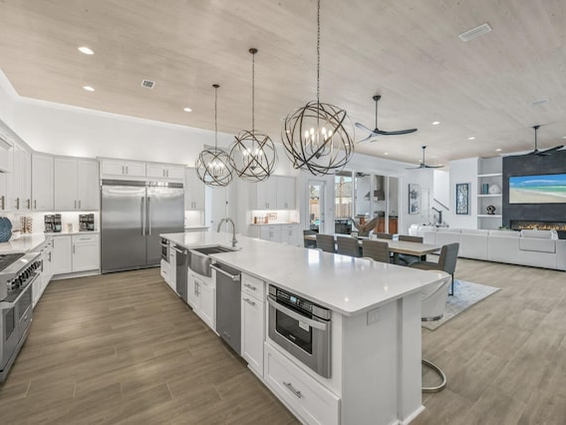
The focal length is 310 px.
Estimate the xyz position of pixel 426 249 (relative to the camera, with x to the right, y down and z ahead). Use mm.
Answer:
(2089, 543, 4409)

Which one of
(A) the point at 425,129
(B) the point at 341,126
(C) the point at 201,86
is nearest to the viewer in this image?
(B) the point at 341,126

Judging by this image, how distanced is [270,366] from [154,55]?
3.66 metres

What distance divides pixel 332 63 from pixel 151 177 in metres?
4.30

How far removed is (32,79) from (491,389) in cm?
657

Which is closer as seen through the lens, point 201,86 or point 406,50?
point 406,50

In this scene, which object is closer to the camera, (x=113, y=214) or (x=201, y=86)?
(x=201, y=86)

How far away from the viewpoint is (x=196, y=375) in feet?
8.61

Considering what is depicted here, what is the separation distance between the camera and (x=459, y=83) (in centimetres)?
442

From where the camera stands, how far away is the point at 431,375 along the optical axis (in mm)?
2618

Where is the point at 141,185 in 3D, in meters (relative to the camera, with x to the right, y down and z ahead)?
(-2.84, -0.55, 6.19)

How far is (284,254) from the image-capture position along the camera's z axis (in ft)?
10.8

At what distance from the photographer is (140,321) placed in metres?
3.68

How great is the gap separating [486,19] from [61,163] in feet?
21.6

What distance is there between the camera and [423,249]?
4386mm

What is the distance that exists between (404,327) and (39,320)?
410cm

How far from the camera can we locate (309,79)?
4.30 m

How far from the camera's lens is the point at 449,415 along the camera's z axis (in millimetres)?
2162

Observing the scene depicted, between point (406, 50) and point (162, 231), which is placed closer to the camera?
point (406, 50)

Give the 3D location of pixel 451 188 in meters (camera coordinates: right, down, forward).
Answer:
(6.14, -0.88, 11.04)

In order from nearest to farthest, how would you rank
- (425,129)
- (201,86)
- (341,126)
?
(341,126) → (201,86) → (425,129)

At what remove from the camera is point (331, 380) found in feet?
6.00

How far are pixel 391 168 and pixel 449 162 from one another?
6.87 ft
